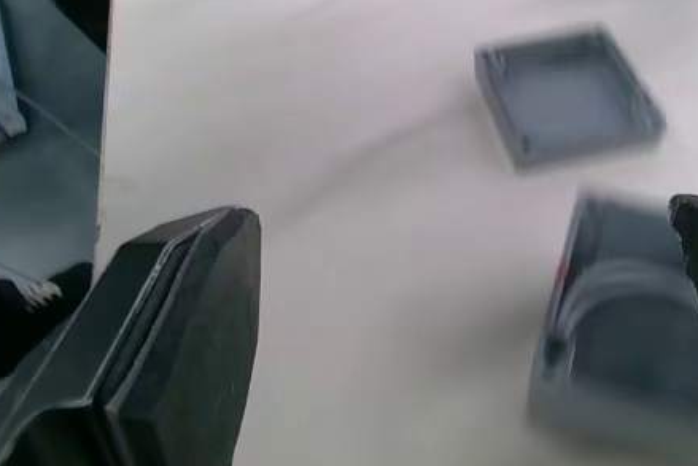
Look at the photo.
The grey box at column 565, row 96 less wide than 0.1m? Write 1 for yes and 0 for no.
Answer: 1
How far away does the grey box at column 565, row 96 sit from the point where this was shot?
Answer: 0.300m.
